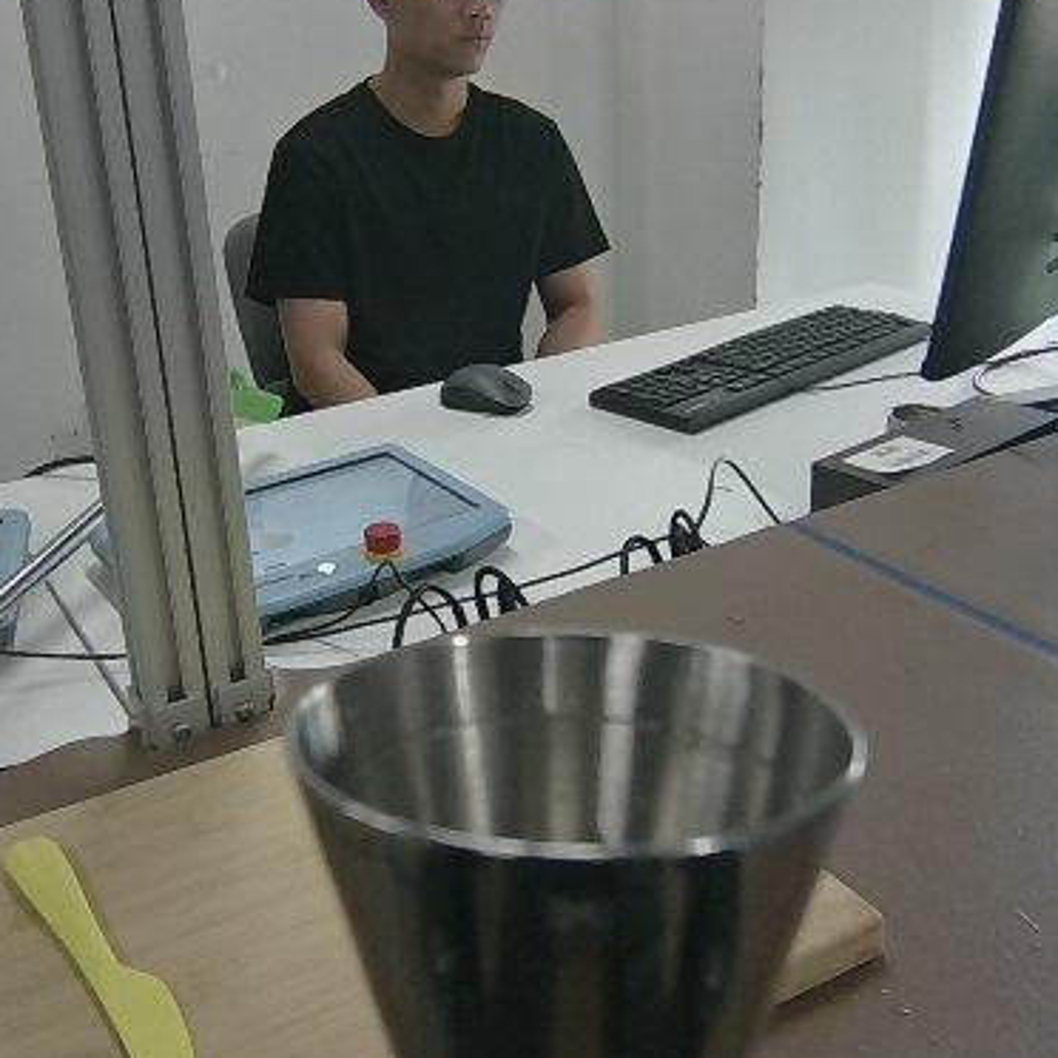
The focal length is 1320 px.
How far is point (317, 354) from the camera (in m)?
1.767
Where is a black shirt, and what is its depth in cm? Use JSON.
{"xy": [428, 231], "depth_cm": 180.9}
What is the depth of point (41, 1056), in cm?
44.8
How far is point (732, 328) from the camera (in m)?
1.621
